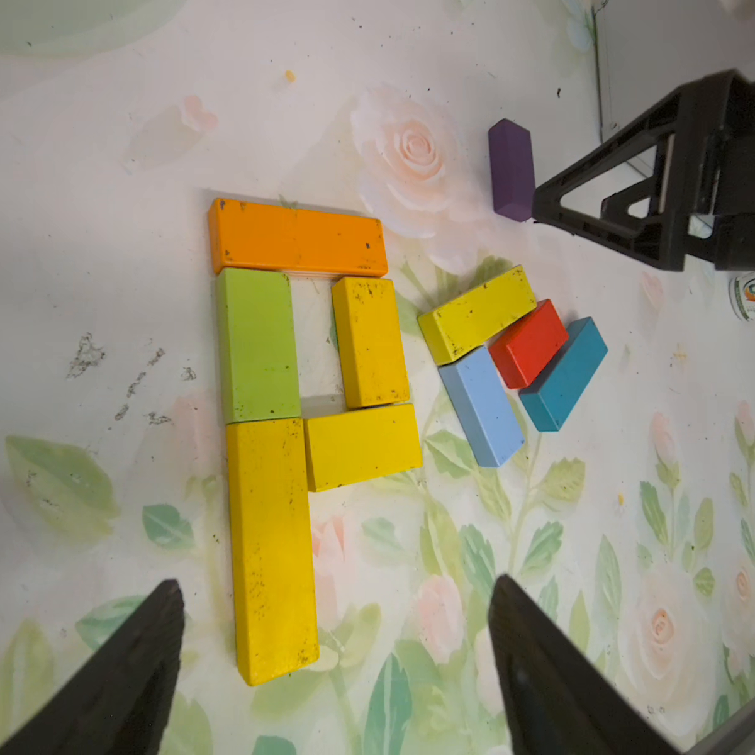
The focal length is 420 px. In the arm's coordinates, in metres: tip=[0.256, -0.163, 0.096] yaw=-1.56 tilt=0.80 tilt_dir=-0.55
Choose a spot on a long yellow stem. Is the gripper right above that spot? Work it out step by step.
Long yellow stem: pixel (271, 550)
Spot straight below the gripper: (244, 542)
Gap right in the picture ≈ 0.011 m
Gap up in the picture ≈ -0.004 m
Picture right, in the arm's axes = (cos(yaw), sin(yaw)) = (cos(-1.56), sin(-1.56)) = (0.011, -1.000)
Picture up, in the arm's axes = (-sin(yaw), cos(yaw)) = (1.000, 0.011)
Move = gap right * picture right + gap up * picture up = 0.011 * (0.011, -1.000) + (-0.004) * (1.000, 0.011) = (-0.004, -0.011) m
Goal = tip + move = (0.256, -0.163) + (-0.004, -0.011) = (0.252, -0.174) m
Length of the move = sqrt((-0.004)^2 + (-0.011)^2) = 0.012 m
Lined up (within 0.02 m)? 0.012 < 0.02, so yes
